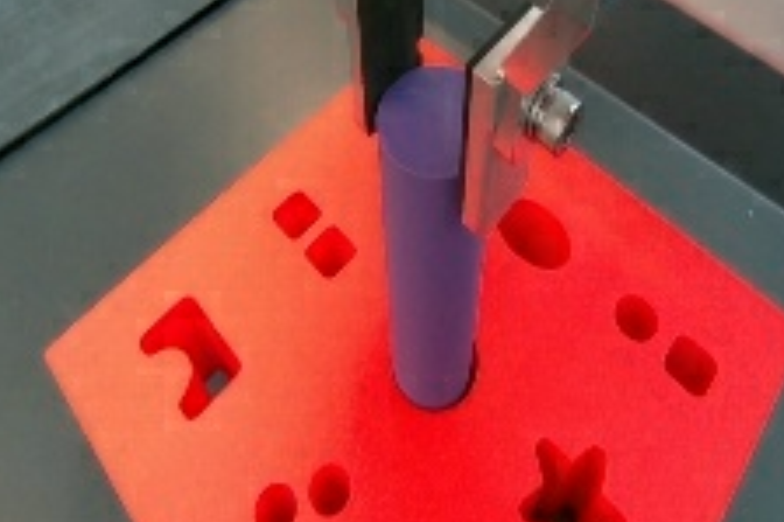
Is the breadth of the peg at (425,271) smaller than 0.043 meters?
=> Yep
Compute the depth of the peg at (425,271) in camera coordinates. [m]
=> 0.159 meters
